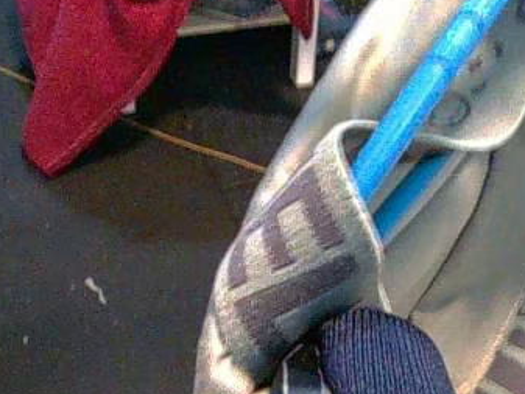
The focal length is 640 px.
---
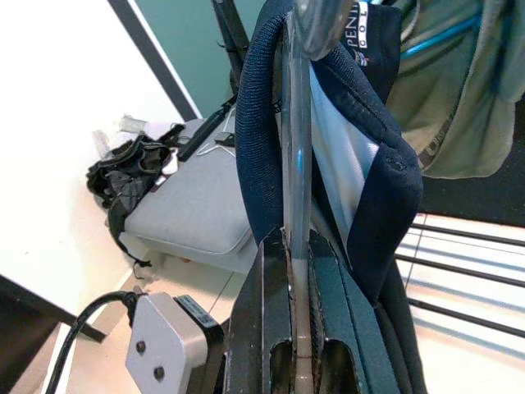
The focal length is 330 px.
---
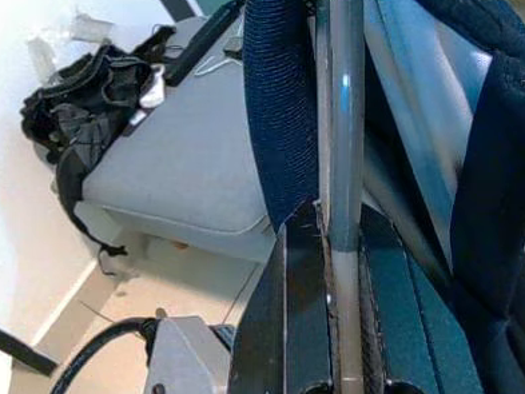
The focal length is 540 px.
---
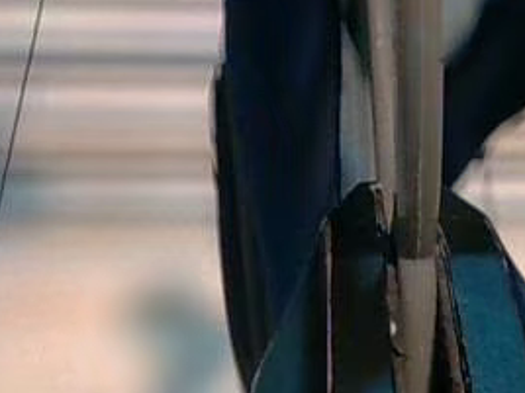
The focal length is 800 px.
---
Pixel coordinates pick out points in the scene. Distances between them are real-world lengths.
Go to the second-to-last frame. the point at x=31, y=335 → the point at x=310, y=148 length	141.0cm
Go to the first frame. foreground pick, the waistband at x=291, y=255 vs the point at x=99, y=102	the waistband at x=291, y=255
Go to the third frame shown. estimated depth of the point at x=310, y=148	11.6cm
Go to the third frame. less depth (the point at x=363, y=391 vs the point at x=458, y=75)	the point at x=363, y=391
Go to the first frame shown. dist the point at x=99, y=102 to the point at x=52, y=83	9.7cm
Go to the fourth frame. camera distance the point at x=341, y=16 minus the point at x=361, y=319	6.4cm
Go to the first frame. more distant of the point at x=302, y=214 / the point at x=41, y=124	the point at x=41, y=124
